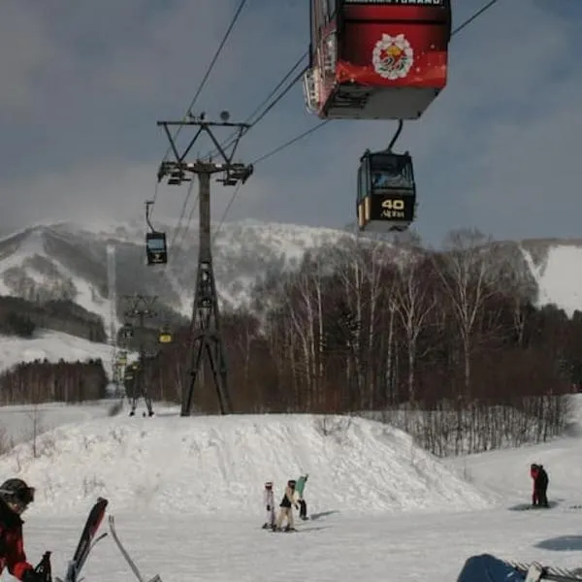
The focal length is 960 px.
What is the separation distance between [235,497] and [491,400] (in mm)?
30381

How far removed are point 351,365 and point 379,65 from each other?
48047 mm

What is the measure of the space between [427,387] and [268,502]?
33.8m

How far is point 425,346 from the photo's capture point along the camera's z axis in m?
66.0

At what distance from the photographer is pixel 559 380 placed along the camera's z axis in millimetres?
60844

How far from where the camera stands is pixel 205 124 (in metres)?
29.8

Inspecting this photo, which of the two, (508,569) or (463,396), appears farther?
(463,396)

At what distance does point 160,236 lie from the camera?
3712 centimetres

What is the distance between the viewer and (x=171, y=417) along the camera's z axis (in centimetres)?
3478

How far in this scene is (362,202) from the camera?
1495cm

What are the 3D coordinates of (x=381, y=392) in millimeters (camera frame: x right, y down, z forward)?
(5648, 6313, 59812)

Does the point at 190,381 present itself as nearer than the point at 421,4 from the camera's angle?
No

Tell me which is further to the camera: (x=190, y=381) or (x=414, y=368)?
(x=414, y=368)

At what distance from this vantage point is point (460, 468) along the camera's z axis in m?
44.8

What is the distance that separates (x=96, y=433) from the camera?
108 feet

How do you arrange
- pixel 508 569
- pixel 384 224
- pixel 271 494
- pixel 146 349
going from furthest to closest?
pixel 146 349 → pixel 271 494 → pixel 384 224 → pixel 508 569

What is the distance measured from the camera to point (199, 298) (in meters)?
32.1

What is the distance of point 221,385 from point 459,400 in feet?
84.7

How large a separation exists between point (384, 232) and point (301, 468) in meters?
17.7

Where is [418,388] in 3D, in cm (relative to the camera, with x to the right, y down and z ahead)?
(786, 600, 5916)

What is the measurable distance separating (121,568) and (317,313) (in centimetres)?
4753

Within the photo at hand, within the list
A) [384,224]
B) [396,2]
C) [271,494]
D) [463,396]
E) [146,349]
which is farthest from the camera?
[146,349]

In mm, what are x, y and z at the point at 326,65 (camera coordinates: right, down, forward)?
(434, -2765, 11773)
